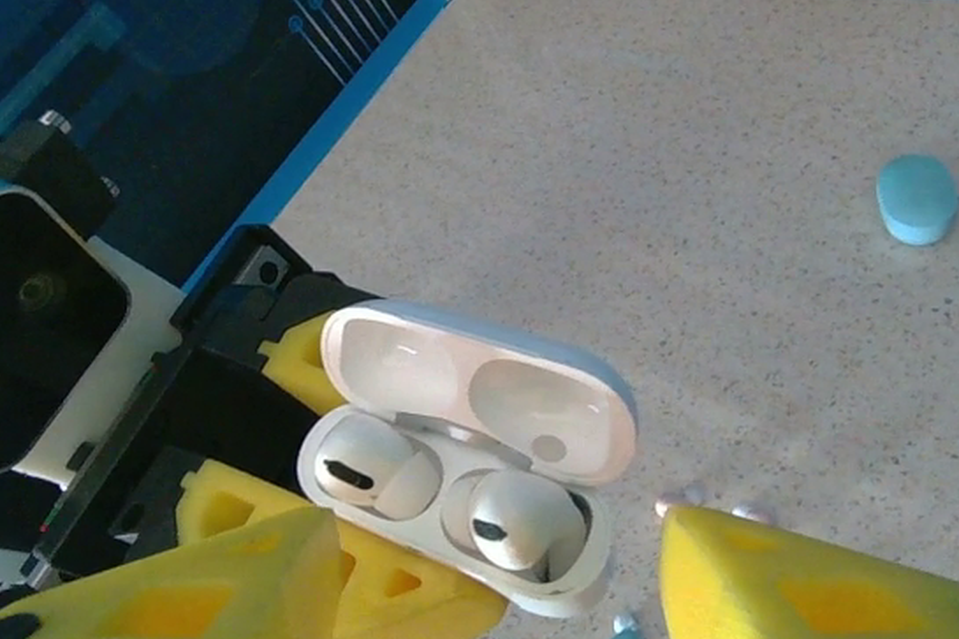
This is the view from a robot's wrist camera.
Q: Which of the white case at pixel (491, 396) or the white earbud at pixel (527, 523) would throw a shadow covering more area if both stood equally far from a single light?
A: The white case.
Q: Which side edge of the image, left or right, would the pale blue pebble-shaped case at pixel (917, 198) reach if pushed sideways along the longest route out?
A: Left.
